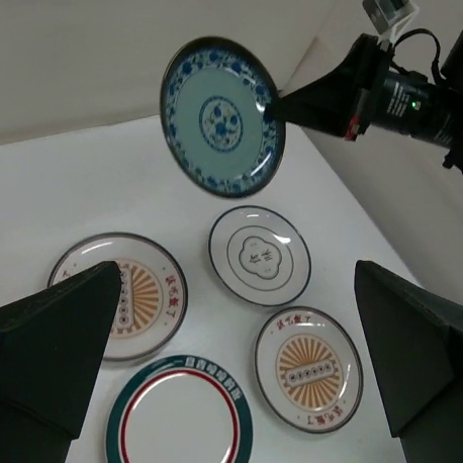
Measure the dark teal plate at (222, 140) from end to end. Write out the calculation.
Physical span ≈ 14.6 cm
Opposite edges: (202, 39), (240, 196)
Span in pixels = √((240 - 202)² + (196 - 39)²) = 162 px
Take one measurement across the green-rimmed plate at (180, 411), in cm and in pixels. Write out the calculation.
Physical span ≈ 16.9 cm
Opposite edges: (112, 408), (249, 408)
Span in pixels = 249 - 112 = 137 px
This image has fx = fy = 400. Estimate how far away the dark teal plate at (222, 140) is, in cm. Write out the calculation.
Depth = focal length · physical span / span in pixels = 400 · 14.6 / 162 = 36.0 cm
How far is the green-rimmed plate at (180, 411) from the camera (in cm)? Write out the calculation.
Depth = focal length · physical span / span in pixels = 400 · 16.9 / 137 = 49.3 cm
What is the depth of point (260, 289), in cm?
61.6
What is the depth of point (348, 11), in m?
0.743
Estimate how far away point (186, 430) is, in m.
0.479
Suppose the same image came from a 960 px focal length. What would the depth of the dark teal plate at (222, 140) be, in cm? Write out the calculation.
Depth = focal length · physical span / span in pixels = 960 · 14.6 / 162 = 86.5 cm
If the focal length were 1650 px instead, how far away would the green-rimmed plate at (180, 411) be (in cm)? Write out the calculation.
Depth = focal length · physical span / span in pixels = 1650 · 16.9 / 137 = 203.5 cm
